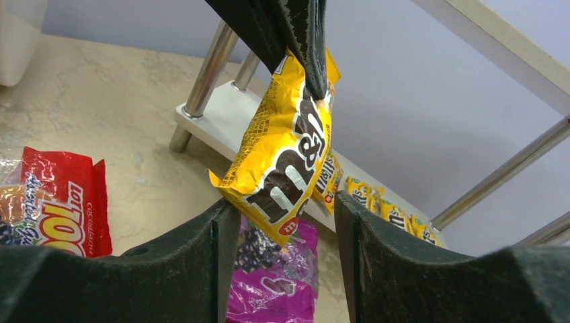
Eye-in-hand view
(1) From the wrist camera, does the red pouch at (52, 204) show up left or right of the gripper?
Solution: left
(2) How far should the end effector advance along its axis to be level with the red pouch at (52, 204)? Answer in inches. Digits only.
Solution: 1.0
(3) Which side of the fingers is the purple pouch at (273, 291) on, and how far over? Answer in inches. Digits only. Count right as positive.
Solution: -0.6
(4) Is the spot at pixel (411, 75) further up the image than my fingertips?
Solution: yes
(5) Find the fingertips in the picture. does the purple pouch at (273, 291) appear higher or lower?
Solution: lower
